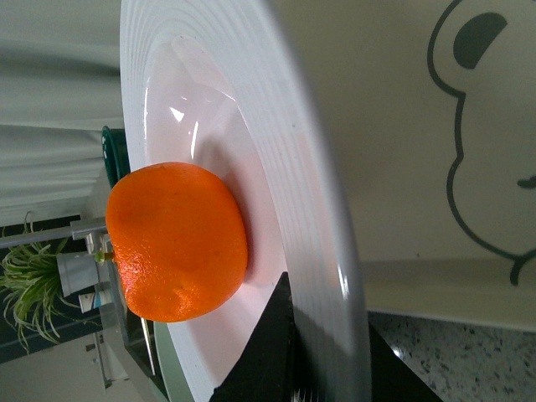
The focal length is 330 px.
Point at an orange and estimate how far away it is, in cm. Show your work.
Location: (173, 219)
Edge pixels: (156, 164), (199, 315)
Apparent span = √((199 − 156)² + (315 − 164)²) = 157 px
Physical span ≈ 6.8 cm
Depth = focal length × physical span / apparent span = 330 × 6.8 / 157 = 14.3 cm
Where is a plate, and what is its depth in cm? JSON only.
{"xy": [216, 100], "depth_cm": 14.9}
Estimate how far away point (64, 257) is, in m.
1.294
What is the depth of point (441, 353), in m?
0.137
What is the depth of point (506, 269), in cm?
10.6
